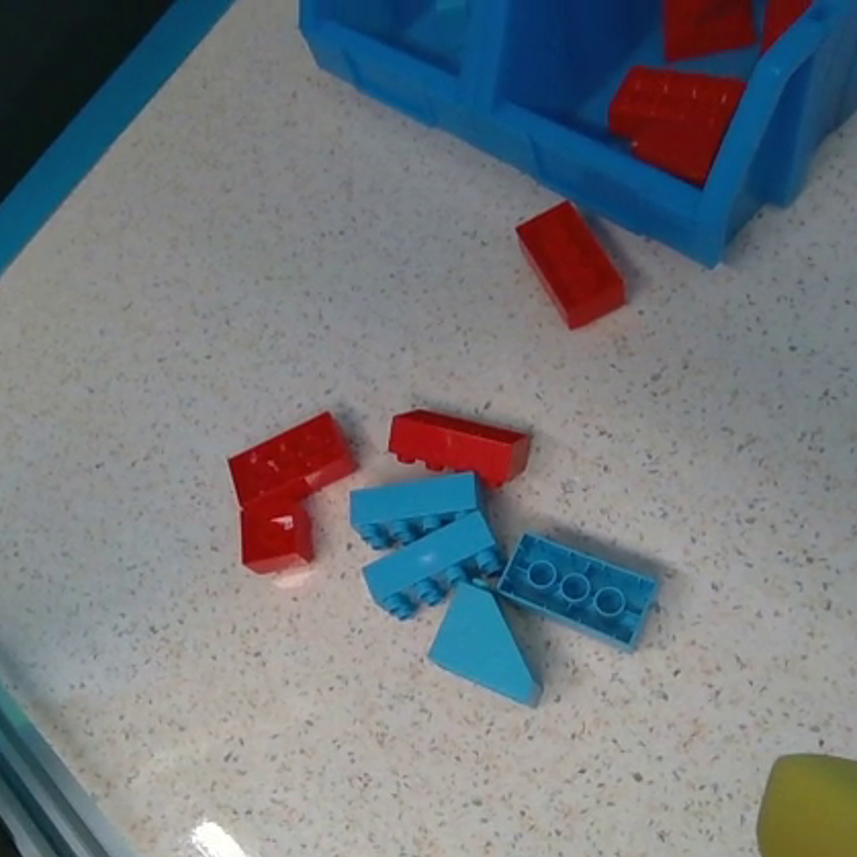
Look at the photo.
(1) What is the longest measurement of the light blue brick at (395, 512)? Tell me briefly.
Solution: Maybe 2.6 in.
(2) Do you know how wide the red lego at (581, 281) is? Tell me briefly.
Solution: Best guess: 1.3 in.
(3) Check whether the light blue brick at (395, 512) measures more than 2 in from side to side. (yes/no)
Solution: no
